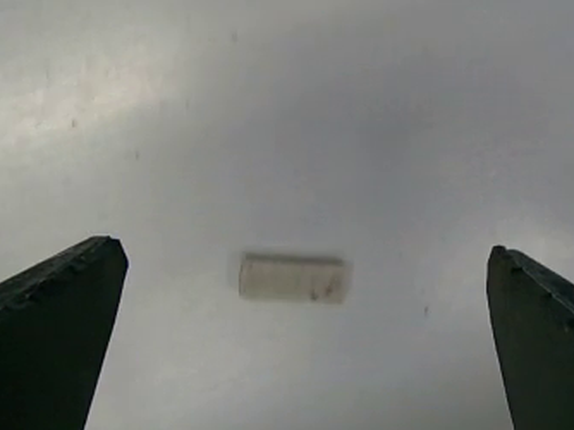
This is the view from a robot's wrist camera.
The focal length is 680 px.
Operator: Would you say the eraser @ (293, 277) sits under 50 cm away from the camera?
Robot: Yes.
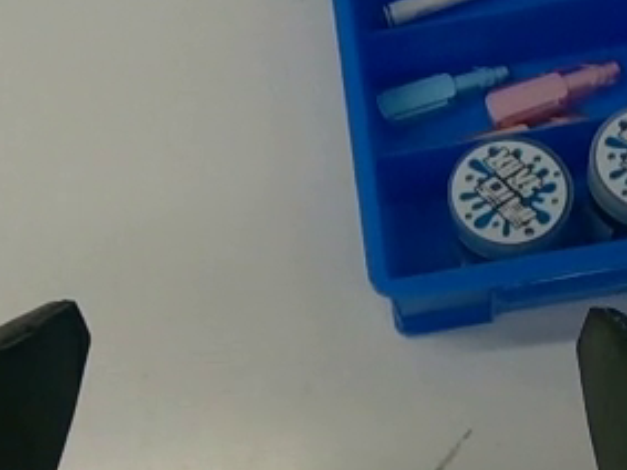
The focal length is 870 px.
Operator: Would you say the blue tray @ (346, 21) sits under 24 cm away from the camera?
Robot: No.
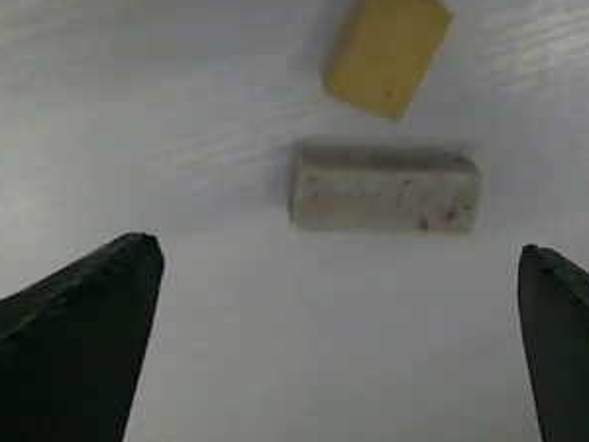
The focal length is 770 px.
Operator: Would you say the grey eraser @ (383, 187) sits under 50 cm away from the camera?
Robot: Yes.
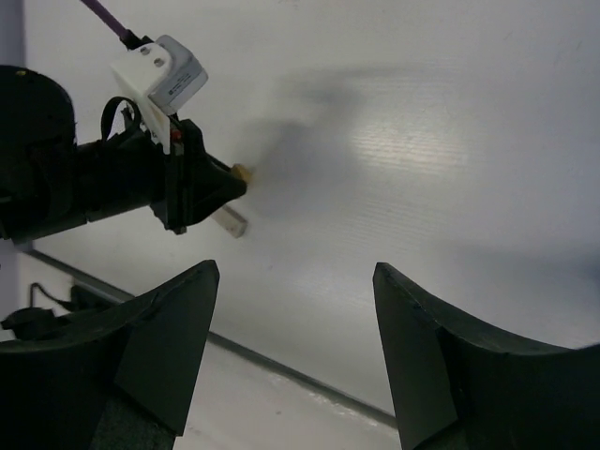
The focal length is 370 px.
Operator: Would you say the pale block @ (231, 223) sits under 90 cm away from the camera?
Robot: Yes.
